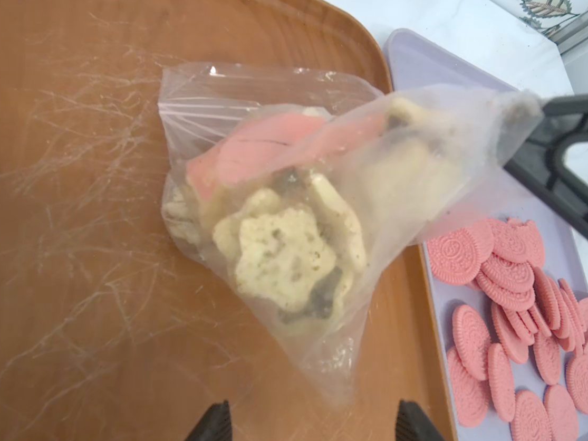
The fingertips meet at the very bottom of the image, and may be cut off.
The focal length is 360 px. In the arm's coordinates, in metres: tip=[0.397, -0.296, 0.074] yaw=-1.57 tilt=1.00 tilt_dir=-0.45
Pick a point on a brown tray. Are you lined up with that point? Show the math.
Brown tray: at (31, 344)
Going straight down, the gripper lands at: (237, 411)
Offset right in the picture ≈ -0.069 m
Offset up in the picture ≈ 0.020 m
Picture right, in the arm's axes = (cos(yaw), sin(yaw)) = (cos(-1.57), sin(-1.57)) = (0.001, -1.000)
Picture up, in the arm's axes = (-sin(yaw), cos(yaw)) = (1.000, 0.001)
Move = offset right × picture right + offset up × picture up = -0.069 × (0.001, -1.000) + 0.020 × (1.000, 0.001) = (0.020, 0.069) m
Goal = tip + move = (0.397, -0.296) + (0.020, 0.069) = (0.417, -0.227) m
Length of the move = √(0.020² + 0.069²) = 0.072 m
Lined up (within 0.02 m)? 0.072 ≥ 0.02, so no
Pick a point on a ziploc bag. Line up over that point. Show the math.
Ziploc bag: at (316, 169)
Going straight down, the gripper lands at: (237, 411)
Offset right in the picture ≈ -0.011 m (as if seen from straight overhead; perspective puts the point's pixel right of the landing spot)
Offset up in the picture ≈ 0.061 m
Picture right, in the arm's axes = (cos(yaw), sin(yaw)) = (cos(-1.57), sin(-1.57)) = (0.001, -1.000)
Picture up, in the arm's axes = (-sin(yaw), cos(yaw)) = (1.000, 0.001)
Move = offset right × picture right + offset up × picture up = -0.011 × (0.001, -1.000) + 0.061 × (1.000, 0.001) = (0.061, 0.011) m
Goal = tip + move = (0.397, -0.296) + (0.061, 0.011) = (0.458, -0.285) m
Length of the move = √(0.061² + 0.011²) = 0.062 m
Already lined up (within 0.02 m)? 0.062 ≥ 0.02, so no
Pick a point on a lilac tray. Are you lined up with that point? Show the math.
Lilac tray: at (422, 63)
Going straight down, the gripper lands at: (237, 411)
Offset right in the picture ≈ 0.139 m
Offset up in the picture ≈ 0.237 m
Picture right, in the arm's axes = (cos(yaw), sin(yaw)) = (cos(-1.57), sin(-1.57)) = (0.001, -1.000)
Picture up, in the arm's axes = (-sin(yaw), cos(yaw)) = (1.000, 0.001)
Move = offset right × picture right + offset up × picture up = 0.139 × (0.001, -1.000) + 0.237 × (1.000, 0.001) = (0.237, -0.139) m
Goal = tip + move = (0.397, -0.296) + (0.237, -0.139) = (0.634, -0.435) m
Length of the move = √(0.237² + (-0.139)²) = 0.275 m
Lined up (within 0.02 m)? 0.275 ≥ 0.02, so no
